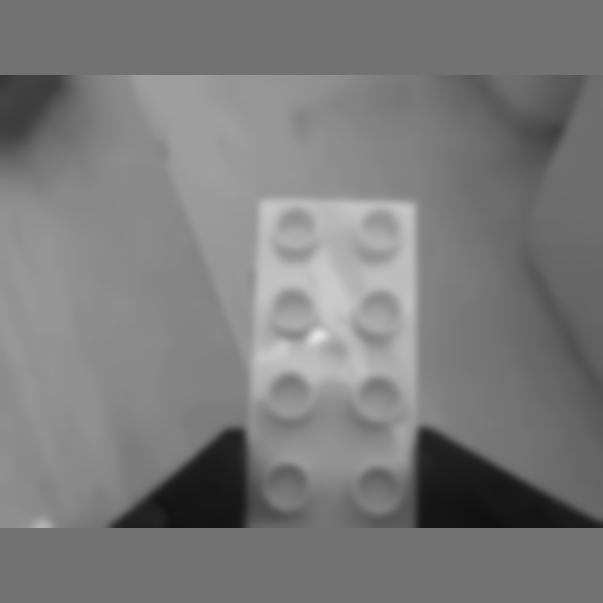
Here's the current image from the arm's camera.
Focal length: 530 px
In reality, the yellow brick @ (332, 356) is 3 centimetres wide.
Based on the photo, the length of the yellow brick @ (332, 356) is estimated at 6 centimetres.
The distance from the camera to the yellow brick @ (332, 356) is 10 centimetres.
